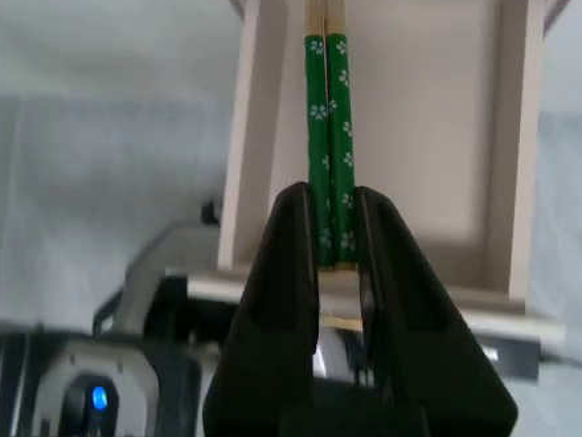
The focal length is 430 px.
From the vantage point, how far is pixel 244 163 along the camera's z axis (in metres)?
0.568

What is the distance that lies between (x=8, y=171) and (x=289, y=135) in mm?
930

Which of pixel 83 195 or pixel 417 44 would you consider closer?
pixel 417 44

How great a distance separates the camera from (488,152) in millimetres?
596

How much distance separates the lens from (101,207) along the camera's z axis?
3.752 ft

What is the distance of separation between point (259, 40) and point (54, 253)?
0.919m

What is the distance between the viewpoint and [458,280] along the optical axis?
0.589 m

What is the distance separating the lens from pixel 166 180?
109.8 cm

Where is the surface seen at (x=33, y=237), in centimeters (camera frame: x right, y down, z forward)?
(-70.6, 5.2, 119.9)

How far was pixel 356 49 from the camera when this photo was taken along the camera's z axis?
25.64 inches

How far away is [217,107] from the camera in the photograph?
1.067 m

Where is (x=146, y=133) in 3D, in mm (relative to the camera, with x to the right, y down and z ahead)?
(-371, -220, 1114)

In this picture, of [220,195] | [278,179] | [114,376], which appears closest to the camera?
[114,376]

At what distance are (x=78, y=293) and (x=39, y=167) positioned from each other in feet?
1.183

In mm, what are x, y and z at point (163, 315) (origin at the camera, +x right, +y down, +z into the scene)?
(-259, 197, 888)

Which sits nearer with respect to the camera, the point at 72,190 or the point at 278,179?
the point at 278,179

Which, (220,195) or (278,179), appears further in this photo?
(220,195)

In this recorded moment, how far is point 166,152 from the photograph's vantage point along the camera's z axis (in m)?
1.100

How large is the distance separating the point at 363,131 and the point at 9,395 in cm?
56.3

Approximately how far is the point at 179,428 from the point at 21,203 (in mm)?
1005

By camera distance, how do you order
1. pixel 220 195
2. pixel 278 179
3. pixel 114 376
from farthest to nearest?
pixel 220 195, pixel 278 179, pixel 114 376

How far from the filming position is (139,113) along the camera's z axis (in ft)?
3.672

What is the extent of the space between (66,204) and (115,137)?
0.754ft
